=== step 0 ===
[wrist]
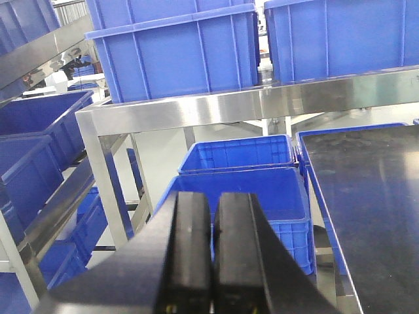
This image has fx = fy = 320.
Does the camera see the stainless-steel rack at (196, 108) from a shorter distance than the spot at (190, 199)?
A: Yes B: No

B: No

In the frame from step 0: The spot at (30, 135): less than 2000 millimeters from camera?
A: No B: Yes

B: Yes

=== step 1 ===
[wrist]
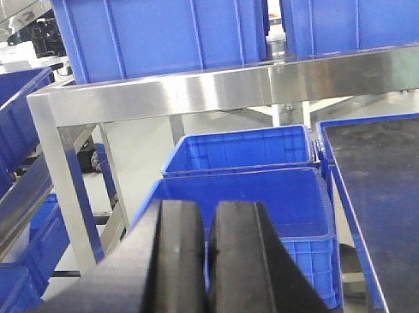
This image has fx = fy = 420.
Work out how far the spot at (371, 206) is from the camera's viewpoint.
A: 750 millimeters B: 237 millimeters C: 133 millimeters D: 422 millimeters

D: 422 millimeters

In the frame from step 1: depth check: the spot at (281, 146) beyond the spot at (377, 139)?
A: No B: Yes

B: Yes

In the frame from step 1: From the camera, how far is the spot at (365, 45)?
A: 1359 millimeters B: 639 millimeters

B: 639 millimeters

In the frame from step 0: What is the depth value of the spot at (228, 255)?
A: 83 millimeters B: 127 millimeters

A: 83 millimeters

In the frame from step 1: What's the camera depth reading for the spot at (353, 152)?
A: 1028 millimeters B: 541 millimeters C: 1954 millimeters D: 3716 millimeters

B: 541 millimeters

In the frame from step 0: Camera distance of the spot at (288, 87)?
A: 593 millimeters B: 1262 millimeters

A: 593 millimeters

